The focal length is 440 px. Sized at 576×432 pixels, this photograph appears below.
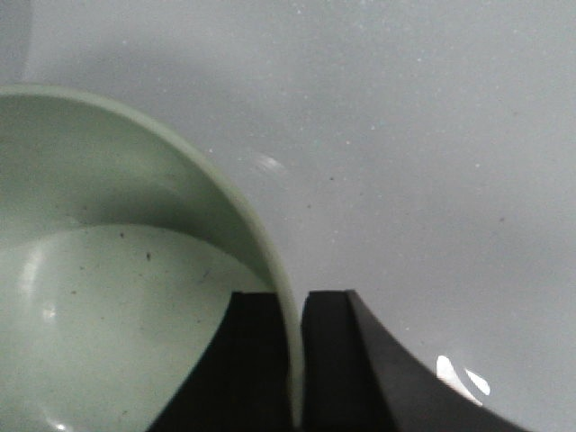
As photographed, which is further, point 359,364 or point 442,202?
point 442,202

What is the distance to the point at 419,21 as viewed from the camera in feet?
0.472

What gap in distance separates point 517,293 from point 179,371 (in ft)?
0.375

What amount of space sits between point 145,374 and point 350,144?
0.350 ft

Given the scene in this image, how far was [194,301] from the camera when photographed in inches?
6.04

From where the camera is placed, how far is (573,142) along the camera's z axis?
0.137 meters

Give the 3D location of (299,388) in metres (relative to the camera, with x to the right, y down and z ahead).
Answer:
(0.003, 0.035, 0.086)

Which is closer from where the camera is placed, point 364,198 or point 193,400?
point 193,400

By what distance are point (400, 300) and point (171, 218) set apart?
0.082 meters

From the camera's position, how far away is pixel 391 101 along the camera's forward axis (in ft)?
0.480

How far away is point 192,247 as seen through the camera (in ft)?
0.503

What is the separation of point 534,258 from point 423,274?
34 mm

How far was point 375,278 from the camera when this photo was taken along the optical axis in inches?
5.85

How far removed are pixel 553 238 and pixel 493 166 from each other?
0.094 feet

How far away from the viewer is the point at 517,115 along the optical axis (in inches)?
5.50

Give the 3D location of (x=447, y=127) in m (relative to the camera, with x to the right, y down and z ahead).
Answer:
(0.052, -0.025, 0.143)

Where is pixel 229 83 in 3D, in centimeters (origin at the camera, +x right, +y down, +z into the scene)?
(-1.9, -4.3, 15.5)

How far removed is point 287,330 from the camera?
0.314 feet

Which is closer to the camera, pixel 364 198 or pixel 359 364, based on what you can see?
pixel 359 364

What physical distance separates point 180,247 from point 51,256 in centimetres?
4.6

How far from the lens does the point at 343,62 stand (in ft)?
0.487
